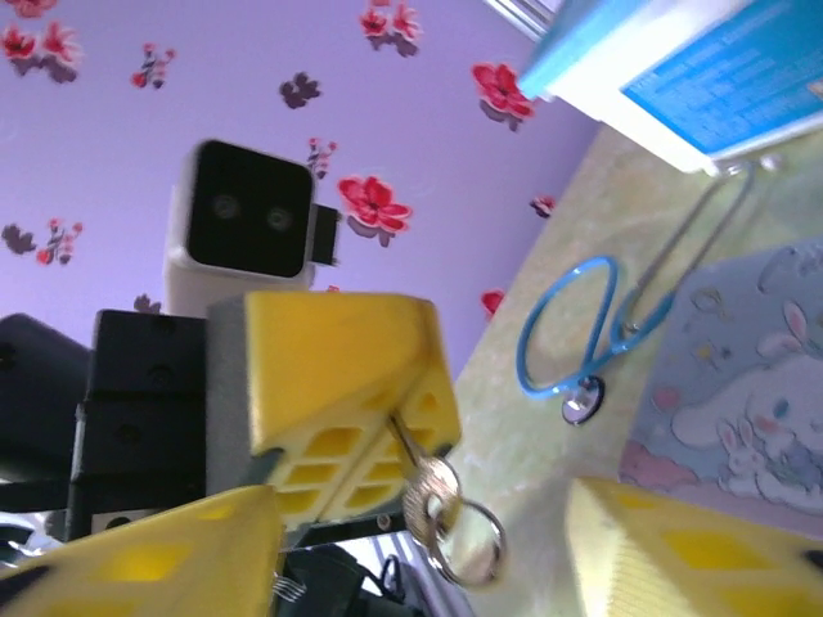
Input: Could you estimate how far the key at (432, 498) is from the camera? Answer in centimeters.
Output: The key at (432, 498) sits about 9.5 centimetres away.
